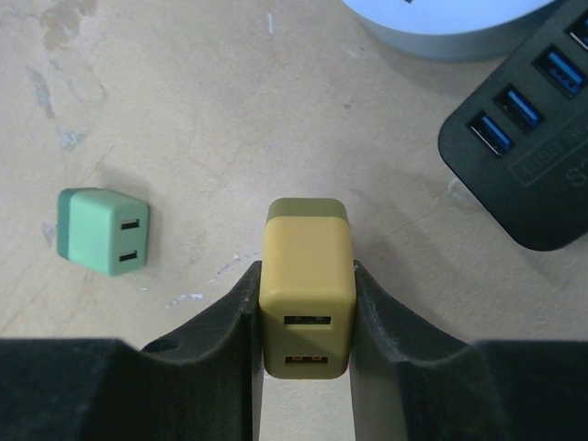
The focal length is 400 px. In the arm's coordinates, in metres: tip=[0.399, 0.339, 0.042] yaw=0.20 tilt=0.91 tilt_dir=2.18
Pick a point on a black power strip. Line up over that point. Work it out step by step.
Black power strip: pixel (577, 138)
Where the gripper would land: (338, 257)
Error right in the image ≈ 0.082 m
Error up in the image ≈ 0.043 m
Image right, in the arm's axes = (cos(yaw), sin(yaw)) = (cos(0.20), sin(0.20)) = (0.980, 0.199)
Image up, in the arm's axes = (-sin(yaw), cos(yaw)) = (-0.199, 0.980)
Move = error right × image right + error up × image up = 0.082 × (0.980, 0.199) + 0.043 × (-0.199, 0.980) = (0.072, 0.058) m
Target = tip + move = (0.399, 0.339) + (0.072, 0.058) = (0.471, 0.397) m
Length of the move = √(0.072² + 0.058²) = 0.092 m
Lined up to begin with (within 0.02 m)? 0.092 ≥ 0.02, so no
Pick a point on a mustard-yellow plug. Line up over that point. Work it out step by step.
Mustard-yellow plug: pixel (306, 285)
Where the gripper would land: (338, 257)
Error right in the image ≈ 0.018 m (measured parallel to the ground, though from here the point appears left of the landing spot)
Error up in the image ≈ 0.003 m
Image right, in the arm's axes = (cos(yaw), sin(yaw)) = (cos(0.20), sin(0.20)) = (0.980, 0.199)
Image up, in the arm's axes = (-sin(yaw), cos(yaw)) = (-0.199, 0.980)
Move = error right × image right + error up × image up = 0.018 × (0.980, 0.199) + 0.003 × (-0.199, 0.980) = (0.017, 0.007) m
Target = tip + move = (0.399, 0.339) + (0.017, 0.007) = (0.416, 0.346) m
Length of the move = √(0.017² + 0.007²) = 0.018 m
Lined up to begin with (within 0.02 m)? 0.018 < 0.02, so yes
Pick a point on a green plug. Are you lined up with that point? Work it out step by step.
Green plug: pixel (102, 230)
Where the gripper would land: (338, 257)
Error right in the image ≈ -0.123 m
Error up in the image ≈ 0.009 m
Image right, in the arm's axes = (cos(yaw), sin(yaw)) = (cos(0.20), sin(0.20)) = (0.980, 0.199)
Image up, in the arm's axes = (-sin(yaw), cos(yaw)) = (-0.199, 0.980)
Move = error right × image right + error up × image up = -0.123 × (0.980, 0.199) + 0.009 × (-0.199, 0.980) = (-0.122, -0.016) m
Target = tip + move = (0.399, 0.339) + (-0.122, -0.016) = (0.277, 0.323) m
Length of the move = √((-0.122)² + (-0.016)²) = 0.123 m
Lined up (within 0.02 m)? 0.123 ≥ 0.02, so no
